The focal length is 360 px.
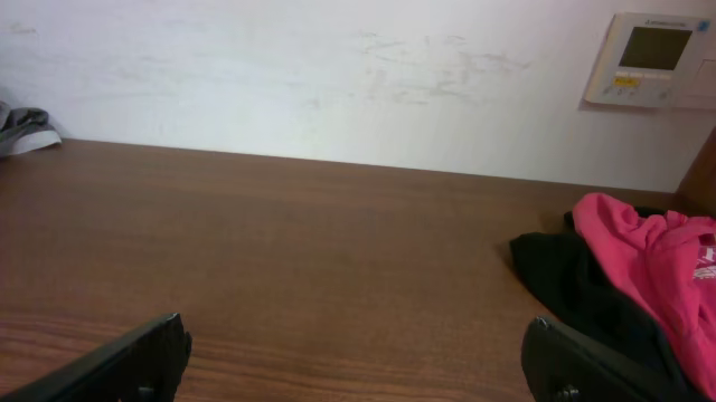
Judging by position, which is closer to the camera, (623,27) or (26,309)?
(26,309)

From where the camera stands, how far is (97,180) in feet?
1.677

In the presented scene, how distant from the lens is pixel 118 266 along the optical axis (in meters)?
0.361

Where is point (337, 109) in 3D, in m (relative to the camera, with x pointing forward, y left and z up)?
(0.592, 0.029, 0.147)

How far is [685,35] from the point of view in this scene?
0.509 m

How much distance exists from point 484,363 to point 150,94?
0.614 meters

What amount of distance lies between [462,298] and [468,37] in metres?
0.385

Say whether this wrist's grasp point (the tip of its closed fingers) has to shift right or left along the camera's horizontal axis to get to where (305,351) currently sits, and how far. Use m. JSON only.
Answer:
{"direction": "left", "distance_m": 0.039}

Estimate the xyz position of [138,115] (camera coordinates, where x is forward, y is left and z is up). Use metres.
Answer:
(0.609, 0.366, 0.143)

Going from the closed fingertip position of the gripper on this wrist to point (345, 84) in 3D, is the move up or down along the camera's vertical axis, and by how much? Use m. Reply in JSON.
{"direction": "up", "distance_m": 0.217}

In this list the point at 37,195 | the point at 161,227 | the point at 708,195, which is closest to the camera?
the point at 161,227

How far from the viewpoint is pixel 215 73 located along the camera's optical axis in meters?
0.571

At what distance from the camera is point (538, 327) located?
0.291 ft

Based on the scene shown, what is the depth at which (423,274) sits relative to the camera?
38.5cm

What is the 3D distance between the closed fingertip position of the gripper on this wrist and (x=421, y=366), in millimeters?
220

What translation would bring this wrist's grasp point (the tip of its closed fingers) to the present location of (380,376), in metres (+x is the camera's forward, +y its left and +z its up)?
(0.180, -0.020, -0.100)

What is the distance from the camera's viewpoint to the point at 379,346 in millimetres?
300

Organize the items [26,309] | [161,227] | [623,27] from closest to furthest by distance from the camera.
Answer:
[26,309] < [161,227] < [623,27]

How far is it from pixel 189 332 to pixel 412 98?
0.451m

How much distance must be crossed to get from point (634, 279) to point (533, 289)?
0.321 feet

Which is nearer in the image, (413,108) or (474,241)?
(474,241)

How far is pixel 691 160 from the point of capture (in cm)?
60.8

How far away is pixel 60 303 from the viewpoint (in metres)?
0.315

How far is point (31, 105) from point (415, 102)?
64.4 centimetres

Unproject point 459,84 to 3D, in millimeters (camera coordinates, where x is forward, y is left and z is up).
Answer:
(565, -163, 181)

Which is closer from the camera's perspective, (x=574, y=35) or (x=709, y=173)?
(x=574, y=35)

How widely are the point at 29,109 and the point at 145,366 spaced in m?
0.745
